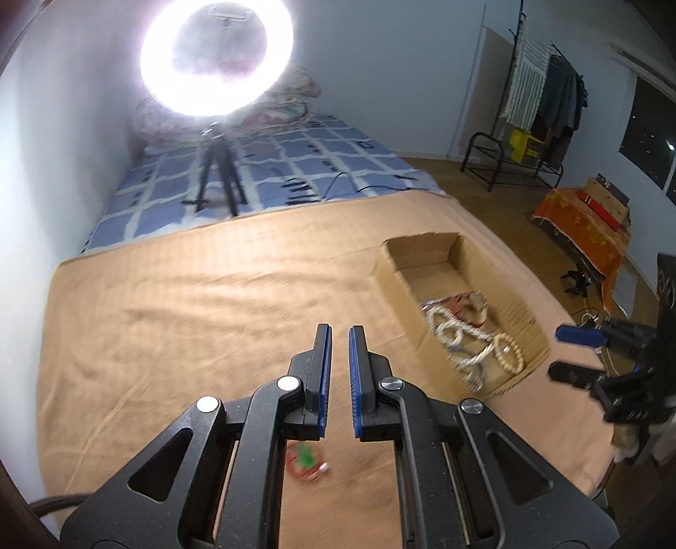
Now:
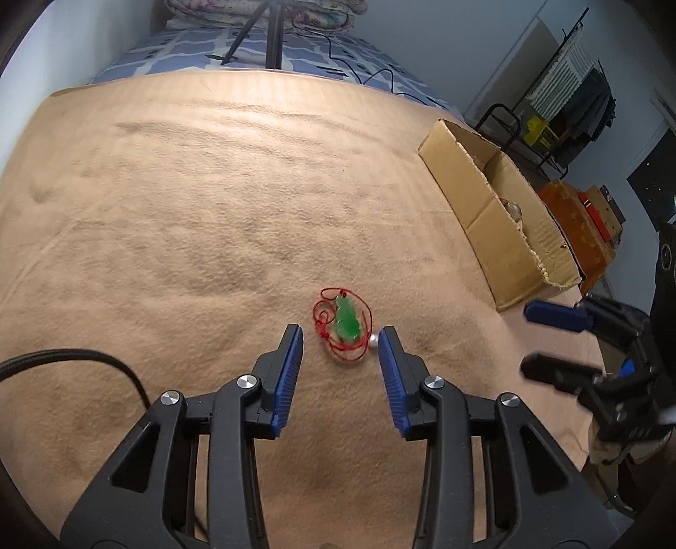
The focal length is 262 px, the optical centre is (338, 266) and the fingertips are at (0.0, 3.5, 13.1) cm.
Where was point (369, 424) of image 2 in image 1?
[327, 513]
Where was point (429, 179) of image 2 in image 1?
[382, 304]
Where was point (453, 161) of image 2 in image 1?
[396, 290]
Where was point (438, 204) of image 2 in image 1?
[390, 332]
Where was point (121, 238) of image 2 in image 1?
[158, 413]
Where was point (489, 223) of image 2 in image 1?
[428, 352]
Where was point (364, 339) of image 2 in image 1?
[318, 466]
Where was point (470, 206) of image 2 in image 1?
[415, 332]
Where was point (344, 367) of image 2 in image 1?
[306, 484]
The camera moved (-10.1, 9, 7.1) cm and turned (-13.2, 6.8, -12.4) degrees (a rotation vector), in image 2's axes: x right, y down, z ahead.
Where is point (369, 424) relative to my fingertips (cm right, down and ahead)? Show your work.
Match in image 1: (327, 513)
Lens distortion: too large to triangulate
Estimated depth ≈ 14.0 cm
Right of the camera ≈ 1.9 cm
Down from the camera ≈ 9.8 cm
From the fingertips = (right, down, depth) − fingertips = (1.9, 9.8, 14.0) − (0.0, 3.5, 13.1) = (1.9, 6.3, 0.9) cm
If I closed now, would that point be between the fingertips? no
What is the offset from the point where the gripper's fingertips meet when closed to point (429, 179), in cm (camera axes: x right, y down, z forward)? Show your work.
Match in image 1: (382, 304)
Lens distortion: too large to triangulate
Estimated depth ≈ 31.0 cm
Right of the camera ≈ 11.7 cm
Down from the camera ≈ -11.3 cm
From the fingertips = (right, down, depth) − fingertips = (11.7, -11.3, 31.0) − (0.0, 3.5, 13.1) = (11.7, -14.8, 17.9) cm
If I closed now, would that point be between the fingertips? no
